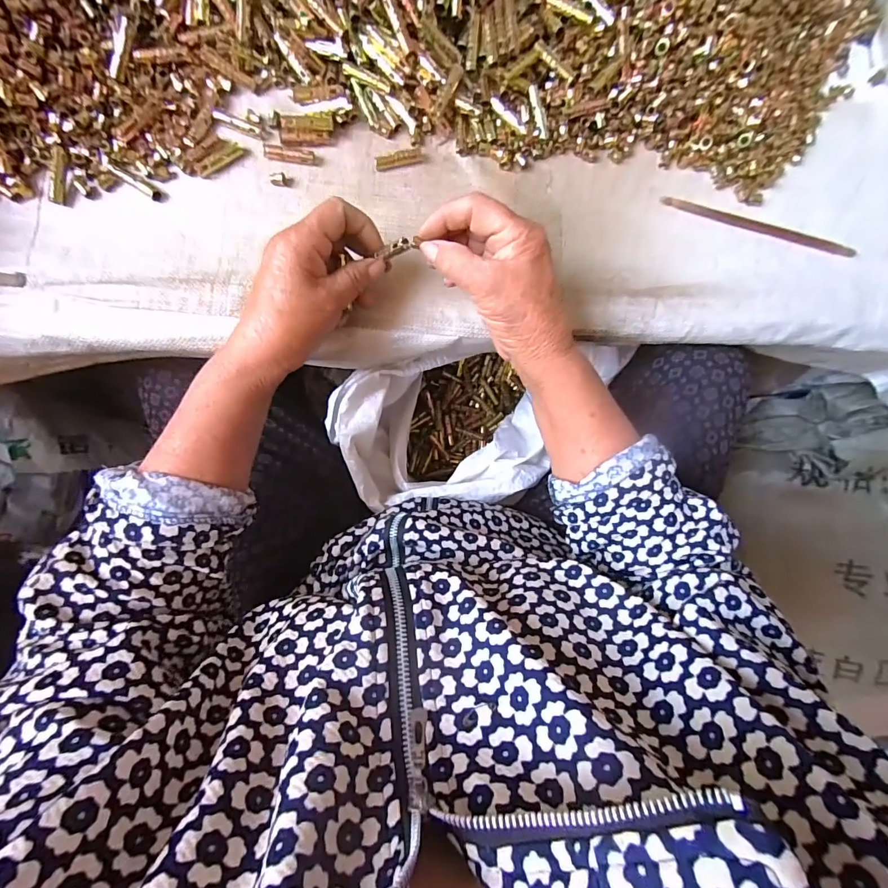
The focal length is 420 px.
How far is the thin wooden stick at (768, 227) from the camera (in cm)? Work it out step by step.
Endpoints: (660, 200), (856, 255)
True span ≈ 18.0 cm
Span in the image = √((856 − 660)² + (255 − 200)²) = 204 px
Distance from the camera = focal length × true span / span in the image = 420 × 18.0 / 204 = 37.1 cm
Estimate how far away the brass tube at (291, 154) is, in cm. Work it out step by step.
Endpoints: (263, 151), (318, 158)
True span ≈ 4.5 cm
Span in the image = √((318 − 263)² + (158 − 151)²) = 55 px
Distance from the camera = focal length × true span / span in the image = 420 × 4.5 / 55 = 34.4 cm
